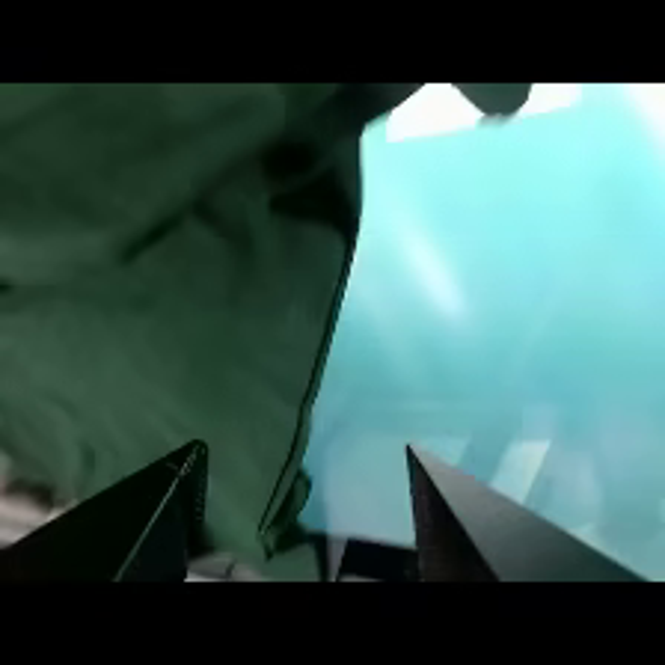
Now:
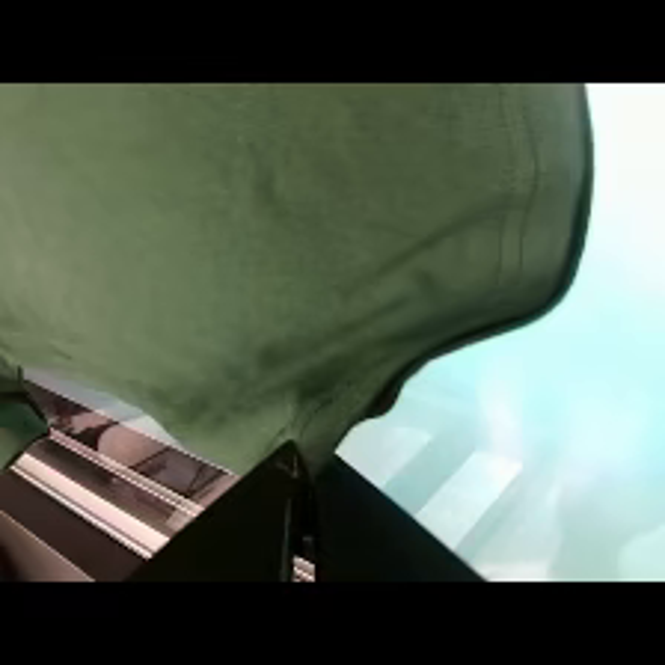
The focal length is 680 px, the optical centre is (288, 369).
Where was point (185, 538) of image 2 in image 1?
on the gripper
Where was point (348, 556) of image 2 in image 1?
on the gripper
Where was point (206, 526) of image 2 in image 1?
on the gripper
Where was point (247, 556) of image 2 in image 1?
on the gripper
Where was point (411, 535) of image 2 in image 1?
on the gripper
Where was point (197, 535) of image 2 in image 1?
on the gripper
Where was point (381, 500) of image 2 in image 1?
on the gripper
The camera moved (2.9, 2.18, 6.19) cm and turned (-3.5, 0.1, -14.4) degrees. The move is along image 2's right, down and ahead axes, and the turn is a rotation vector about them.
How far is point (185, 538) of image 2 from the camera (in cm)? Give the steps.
Same point in image 1: it moves with the camera, so can't triangulate
Depth by eye ~ 11.1 cm
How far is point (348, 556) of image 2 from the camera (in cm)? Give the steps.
Same point in image 1: it moves with the camera, so can't triangulate
Depth by eye ~ 10.8 cm
